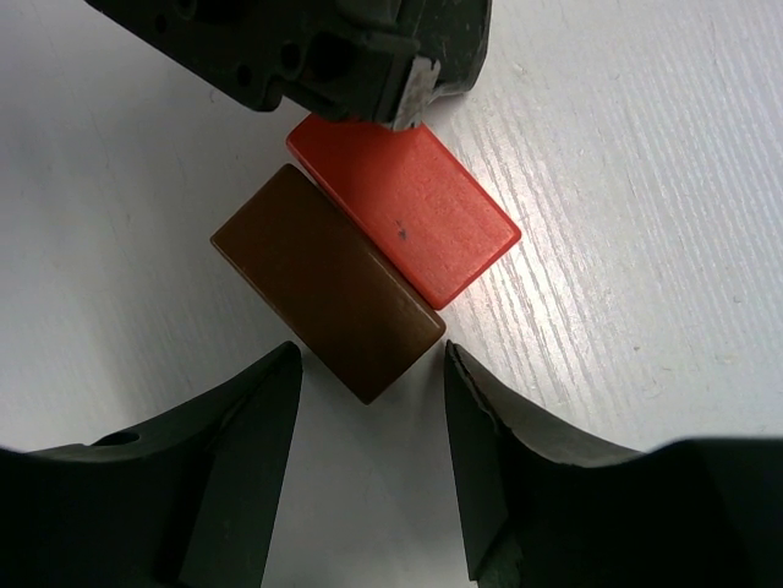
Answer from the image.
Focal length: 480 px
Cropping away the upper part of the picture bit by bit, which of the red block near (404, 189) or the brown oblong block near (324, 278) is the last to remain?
The brown oblong block
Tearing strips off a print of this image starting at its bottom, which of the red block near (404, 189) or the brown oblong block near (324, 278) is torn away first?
The brown oblong block
